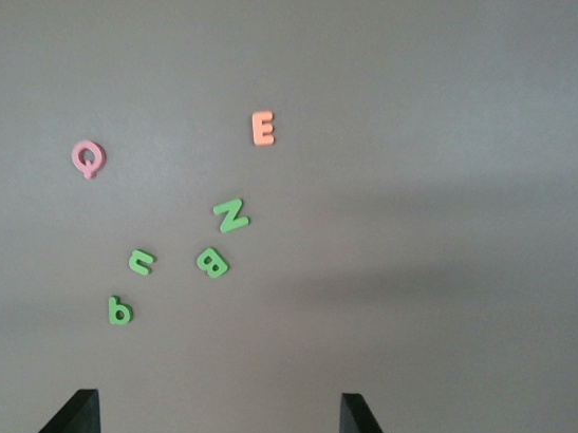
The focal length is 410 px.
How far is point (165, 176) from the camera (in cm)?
44.1
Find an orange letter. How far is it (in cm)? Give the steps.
Position in the image: (262, 129)
Endpoints: (262, 111), (263, 145)
Apparent size = sqrt((263 - 262)^2 + (145 - 111)^2) = 34 px
True size: about 3.4 cm
Distance from the camera = focal length * true size / apparent size = 410 * 3.4 / 34 = 41.0 cm
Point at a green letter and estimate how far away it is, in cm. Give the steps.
Position in the image: (211, 263)
Endpoints: (201, 253), (222, 274)
Apparent size = sqrt((222 - 201)^2 + (274 - 253)^2) = 30 px
True size: about 3.2 cm
Distance from the camera = focal length * true size / apparent size = 410 * 3.2 / 30 = 43.7 cm
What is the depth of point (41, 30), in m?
0.420
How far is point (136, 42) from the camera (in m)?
0.417
